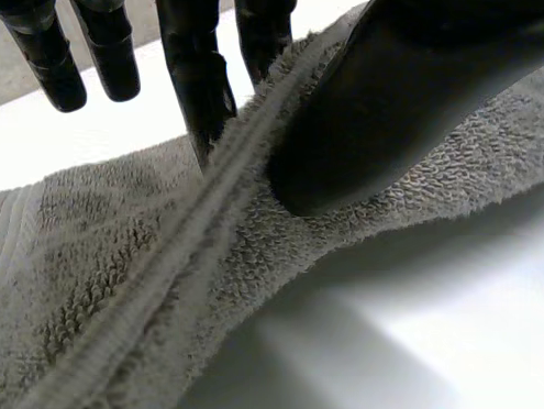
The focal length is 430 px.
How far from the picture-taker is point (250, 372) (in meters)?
0.241

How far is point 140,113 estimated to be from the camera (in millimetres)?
479

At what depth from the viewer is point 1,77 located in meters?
0.598

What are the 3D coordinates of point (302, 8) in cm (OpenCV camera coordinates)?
(4.8, -31.3, 70.0)

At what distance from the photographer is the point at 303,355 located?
0.810 ft

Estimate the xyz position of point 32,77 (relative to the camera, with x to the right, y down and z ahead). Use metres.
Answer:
(-0.352, -0.187, 0.620)

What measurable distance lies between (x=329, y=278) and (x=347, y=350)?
2.02 inches

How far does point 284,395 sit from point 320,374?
0.024 m

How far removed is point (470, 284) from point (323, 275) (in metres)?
0.092

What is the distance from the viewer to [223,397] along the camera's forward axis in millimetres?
231

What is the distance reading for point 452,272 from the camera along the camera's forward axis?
281mm

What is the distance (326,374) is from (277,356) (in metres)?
0.030

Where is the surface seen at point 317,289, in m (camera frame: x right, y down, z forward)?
(0.029, 0.055, 0.280)

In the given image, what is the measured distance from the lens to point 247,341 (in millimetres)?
256

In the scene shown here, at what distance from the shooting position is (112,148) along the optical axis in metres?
0.437

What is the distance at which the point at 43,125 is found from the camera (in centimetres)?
50.3
